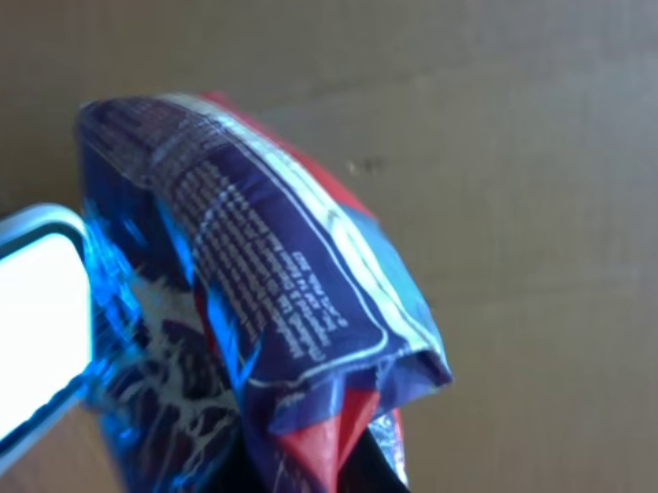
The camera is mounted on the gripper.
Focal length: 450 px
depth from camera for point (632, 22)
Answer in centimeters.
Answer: 23.2 cm.
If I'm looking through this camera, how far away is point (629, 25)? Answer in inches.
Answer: 9.2 in.
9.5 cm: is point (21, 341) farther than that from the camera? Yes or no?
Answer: Yes.
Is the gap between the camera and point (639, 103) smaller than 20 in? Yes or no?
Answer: Yes.
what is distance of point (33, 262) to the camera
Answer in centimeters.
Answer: 17.5 cm.
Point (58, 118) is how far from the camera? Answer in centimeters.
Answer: 25.6 cm.
